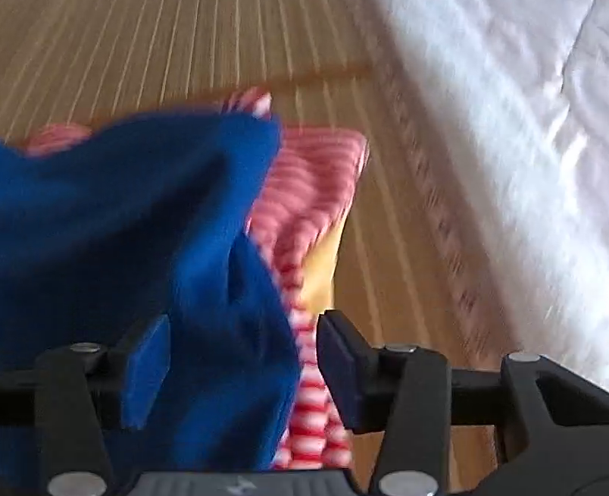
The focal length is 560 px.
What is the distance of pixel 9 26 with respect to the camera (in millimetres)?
780

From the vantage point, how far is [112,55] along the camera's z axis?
636 mm

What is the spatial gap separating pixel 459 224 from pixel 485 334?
0.292 ft

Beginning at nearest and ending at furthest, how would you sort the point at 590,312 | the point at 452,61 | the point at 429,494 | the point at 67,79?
1. the point at 429,494
2. the point at 590,312
3. the point at 452,61
4. the point at 67,79

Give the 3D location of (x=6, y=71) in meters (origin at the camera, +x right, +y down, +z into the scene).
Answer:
(-0.408, -0.237, 0.668)

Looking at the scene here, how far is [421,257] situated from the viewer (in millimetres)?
371

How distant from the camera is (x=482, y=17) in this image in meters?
1.05

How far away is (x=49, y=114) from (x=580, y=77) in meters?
0.87

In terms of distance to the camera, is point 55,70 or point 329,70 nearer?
point 329,70

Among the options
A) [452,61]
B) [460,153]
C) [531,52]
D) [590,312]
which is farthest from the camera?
[531,52]

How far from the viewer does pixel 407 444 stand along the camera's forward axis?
0.07 meters

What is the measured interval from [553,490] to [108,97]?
598 mm

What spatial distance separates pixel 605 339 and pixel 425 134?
221 millimetres

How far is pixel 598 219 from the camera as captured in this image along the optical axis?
2.327 feet

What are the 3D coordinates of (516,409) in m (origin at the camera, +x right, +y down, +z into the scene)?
(0.032, 0.024, 0.078)

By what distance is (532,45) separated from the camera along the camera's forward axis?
38.38 inches

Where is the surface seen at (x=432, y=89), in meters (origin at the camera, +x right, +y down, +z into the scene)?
(0.117, -0.138, 0.480)

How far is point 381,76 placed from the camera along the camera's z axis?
50.8 centimetres

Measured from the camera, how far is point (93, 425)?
0.228ft

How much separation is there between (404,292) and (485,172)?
4.81 inches

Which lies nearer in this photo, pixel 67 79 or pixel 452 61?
pixel 452 61

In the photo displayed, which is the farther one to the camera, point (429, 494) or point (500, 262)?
point (500, 262)

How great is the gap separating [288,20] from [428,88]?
217 millimetres
